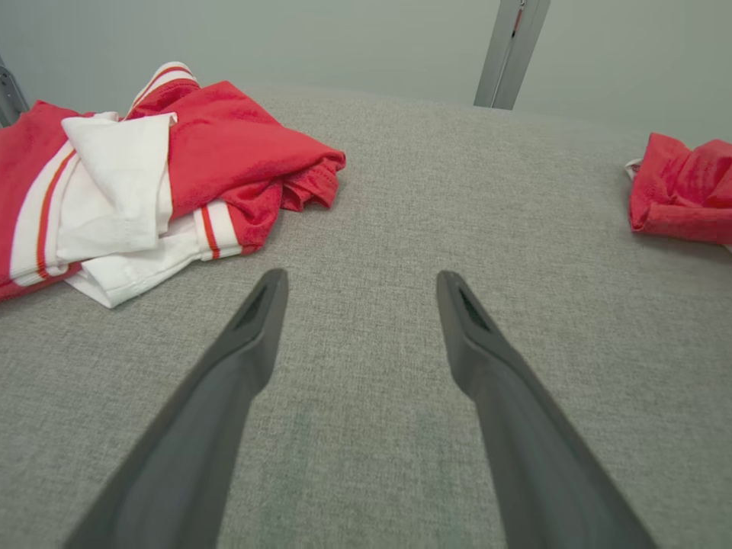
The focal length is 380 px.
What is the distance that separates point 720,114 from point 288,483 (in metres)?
0.889

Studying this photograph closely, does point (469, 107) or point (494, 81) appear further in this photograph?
point (494, 81)

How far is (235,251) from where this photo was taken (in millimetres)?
188

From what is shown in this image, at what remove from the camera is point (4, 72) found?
692mm

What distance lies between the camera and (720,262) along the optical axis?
0.220 m

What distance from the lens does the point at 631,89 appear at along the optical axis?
0.625 m

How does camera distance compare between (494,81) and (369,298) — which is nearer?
(369,298)

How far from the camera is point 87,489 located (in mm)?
124

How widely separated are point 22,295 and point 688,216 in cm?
35.2

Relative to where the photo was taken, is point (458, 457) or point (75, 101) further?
point (75, 101)

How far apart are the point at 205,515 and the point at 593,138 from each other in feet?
1.297

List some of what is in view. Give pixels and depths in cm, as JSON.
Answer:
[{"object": "garment", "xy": [723, 195], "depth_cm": 22.3}]

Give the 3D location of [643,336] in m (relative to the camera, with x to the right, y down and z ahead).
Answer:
(0.132, 0.030, 0.181)

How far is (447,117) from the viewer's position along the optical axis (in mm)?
343

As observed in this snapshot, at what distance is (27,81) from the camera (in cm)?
71.0

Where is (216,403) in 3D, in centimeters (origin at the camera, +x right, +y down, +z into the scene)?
(-2.8, 2.4, 6.8)

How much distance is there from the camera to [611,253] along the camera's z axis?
0.217 m

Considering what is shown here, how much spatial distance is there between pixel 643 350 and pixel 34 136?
0.362m
